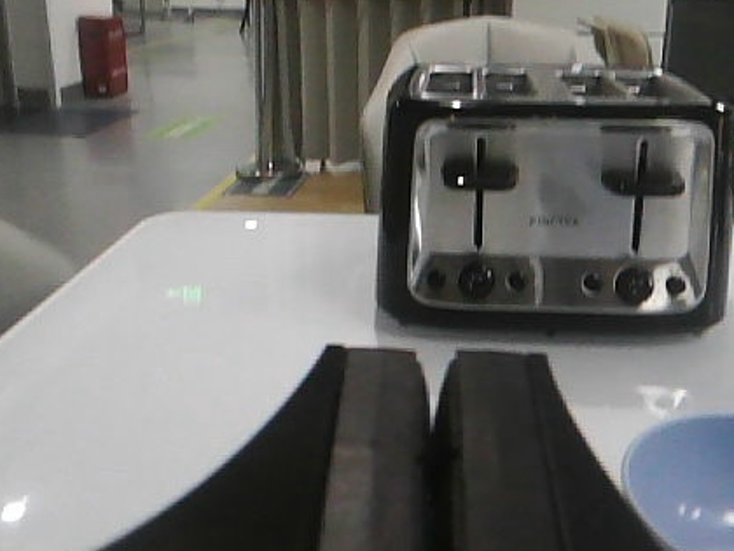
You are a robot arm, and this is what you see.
1. How far into the scene is point (x=701, y=527), counting from the camera?
0.421 metres from the camera.
2. What's the length of the vector from point (x=518, y=34) to point (x=383, y=324)?
Around 1.076 metres.
3. How long would a straight line from point (x=369, y=334) to point (x=677, y=146) be?
0.267 metres
4. What's the depth of point (x=677, y=146) in this frame?
That's 0.592 metres.
5. I want to know how far point (x=175, y=326) is from point (x=701, y=527).
The distance is about 0.416 metres.
